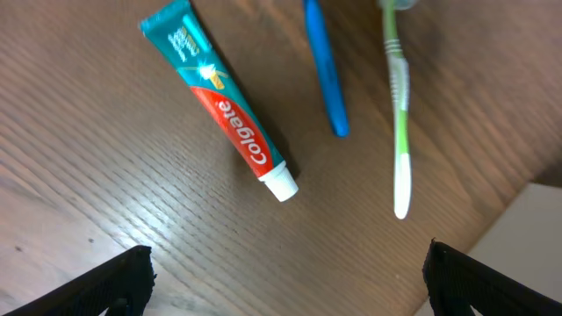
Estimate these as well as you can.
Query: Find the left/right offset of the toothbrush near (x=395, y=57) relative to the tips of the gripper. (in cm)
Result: 8.0 cm to the right
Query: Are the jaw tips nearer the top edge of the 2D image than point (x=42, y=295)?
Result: yes
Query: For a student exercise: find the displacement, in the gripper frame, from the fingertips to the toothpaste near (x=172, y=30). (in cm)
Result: 6.9 cm to the left, 6.6 cm up, 12.4 cm forward
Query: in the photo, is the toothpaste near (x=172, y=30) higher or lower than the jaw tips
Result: higher
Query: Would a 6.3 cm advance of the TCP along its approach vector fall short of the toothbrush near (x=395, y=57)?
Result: yes
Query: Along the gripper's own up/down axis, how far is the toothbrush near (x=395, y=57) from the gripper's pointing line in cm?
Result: 4.8 cm up
